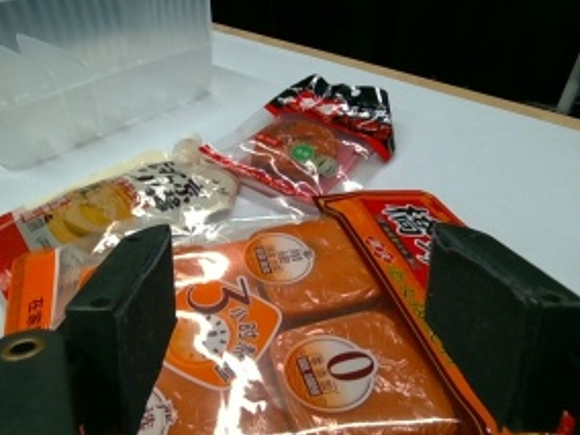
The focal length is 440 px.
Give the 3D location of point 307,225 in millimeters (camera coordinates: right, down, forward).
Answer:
(9, 5, 244)

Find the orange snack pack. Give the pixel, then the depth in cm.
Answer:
(311, 354), 17.9 cm

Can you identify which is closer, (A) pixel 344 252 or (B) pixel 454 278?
(B) pixel 454 278

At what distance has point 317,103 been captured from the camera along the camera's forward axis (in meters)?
0.381

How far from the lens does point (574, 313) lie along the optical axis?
2.66 inches

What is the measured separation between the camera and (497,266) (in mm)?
79

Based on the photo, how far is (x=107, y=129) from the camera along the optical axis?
372 mm

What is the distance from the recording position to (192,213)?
0.892ft

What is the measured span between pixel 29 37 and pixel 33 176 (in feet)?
0.538

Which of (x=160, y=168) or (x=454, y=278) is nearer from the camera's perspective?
(x=454, y=278)

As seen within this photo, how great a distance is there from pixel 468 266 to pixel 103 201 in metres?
0.238

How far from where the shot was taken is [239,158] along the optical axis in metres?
0.326

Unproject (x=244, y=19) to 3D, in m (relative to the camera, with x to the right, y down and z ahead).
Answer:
(-0.164, -0.702, 1.568)

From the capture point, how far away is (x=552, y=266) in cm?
25.5

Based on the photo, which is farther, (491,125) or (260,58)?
(260,58)

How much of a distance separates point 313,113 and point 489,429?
0.873 ft

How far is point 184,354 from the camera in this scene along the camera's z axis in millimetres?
177
